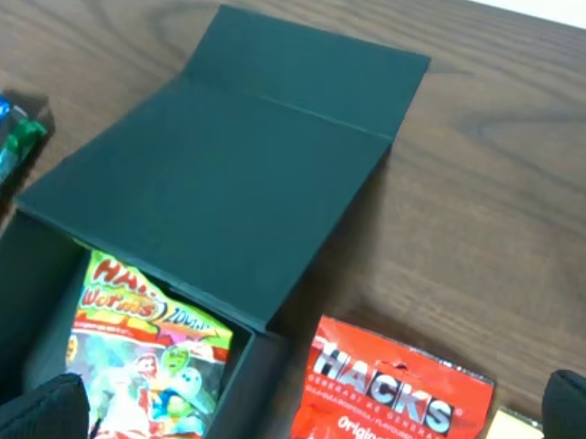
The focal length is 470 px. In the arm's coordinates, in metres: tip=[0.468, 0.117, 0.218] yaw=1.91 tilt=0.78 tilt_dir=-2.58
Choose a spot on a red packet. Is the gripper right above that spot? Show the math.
Red packet: at (393, 406)
Going straight down, the gripper lands at: (379, 400)
Error right in the image ≈ 0.008 m
Error up in the image ≈ -0.003 m
Image right, in the arm's axes = (cos(yaw), sin(yaw)) = (cos(1.91), sin(1.91)) = (-0.333, 0.943)
Image up, in the arm's axes = (-sin(yaw), cos(yaw)) = (-0.943, -0.333)
Move = error right × image right + error up × image up = 0.008 × (-0.333, 0.943) + (-0.003) × (-0.943, -0.333) = (0.000, 0.009) m
New position = tip + move = (0.468, 0.117) + (0.000, 0.009) = (0.468, 0.126) m
Length of the move = √(0.000² + 0.009²) = 0.009 m
Lined up (within 0.02 m)? 0.009 < 0.02, so yes
